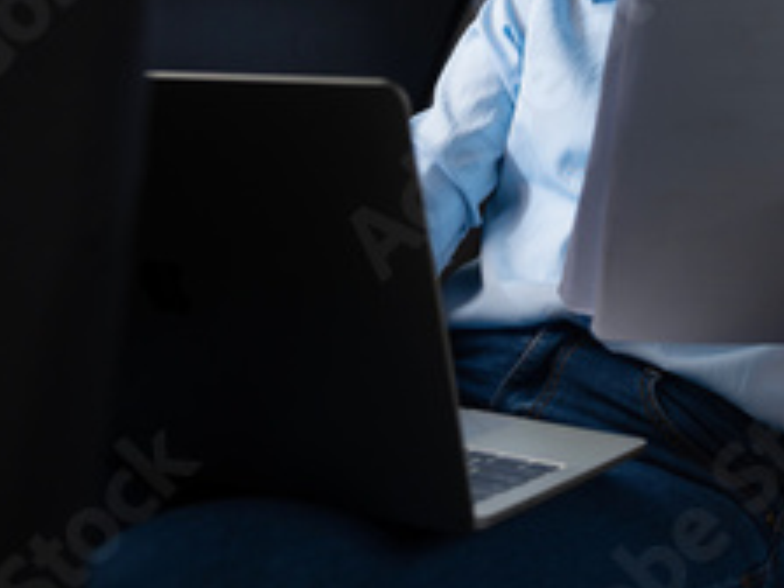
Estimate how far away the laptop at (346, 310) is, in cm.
79.2
